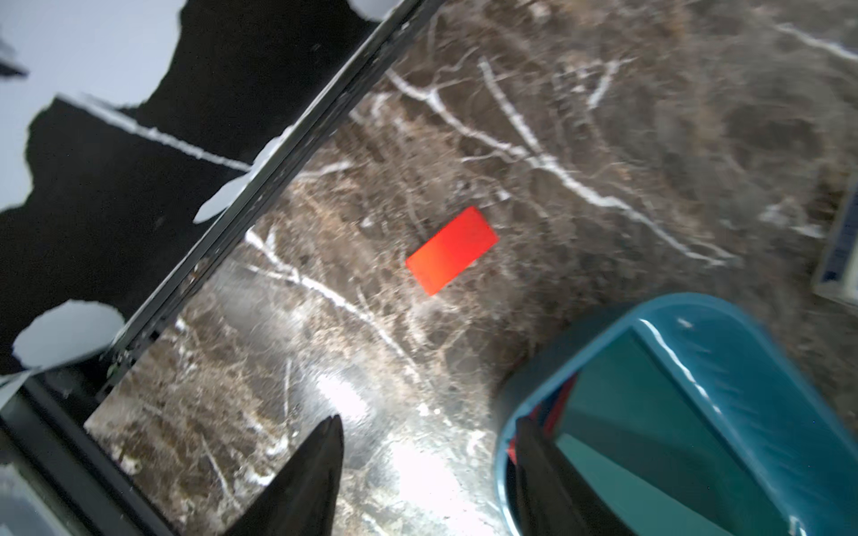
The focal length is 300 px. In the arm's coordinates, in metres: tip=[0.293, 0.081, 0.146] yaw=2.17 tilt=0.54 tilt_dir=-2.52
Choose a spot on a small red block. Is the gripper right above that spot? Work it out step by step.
Small red block: at (451, 249)
Going straight down, the gripper lands at: (424, 344)
Offset right in the picture ≈ 0.018 m
Offset up in the picture ≈ 0.064 m
Picture right, in the arm's axes = (cos(yaw), sin(yaw)) = (cos(2.17), sin(2.17)) = (-0.564, 0.826)
Picture up, in the arm's axes = (-sin(yaw), cos(yaw)) = (-0.826, -0.564)
Move = offset right * picture right + offset up * picture up = 0.018 * (-0.564, 0.826) + 0.064 * (-0.826, -0.564) = (-0.063, -0.021) m
Goal = tip + move = (0.293, 0.081) + (-0.063, -0.021) = (0.230, 0.060) m
Length of the move = sqrt((-0.063)^2 + (-0.021)^2) = 0.066 m
Lined up (within 0.02 m)? 0.066 >= 0.02, so no
